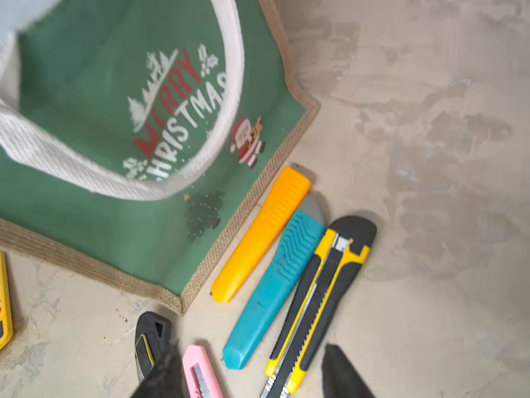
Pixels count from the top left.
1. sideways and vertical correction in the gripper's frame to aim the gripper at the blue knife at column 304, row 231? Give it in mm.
right: 46 / down: 68
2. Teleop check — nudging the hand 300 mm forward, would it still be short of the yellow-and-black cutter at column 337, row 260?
No
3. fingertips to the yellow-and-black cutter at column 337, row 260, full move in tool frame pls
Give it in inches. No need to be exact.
right: 3 / down: 3 / forward: 6
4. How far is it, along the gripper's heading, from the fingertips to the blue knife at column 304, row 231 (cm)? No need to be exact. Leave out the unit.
17
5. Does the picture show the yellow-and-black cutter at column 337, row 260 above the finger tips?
Yes
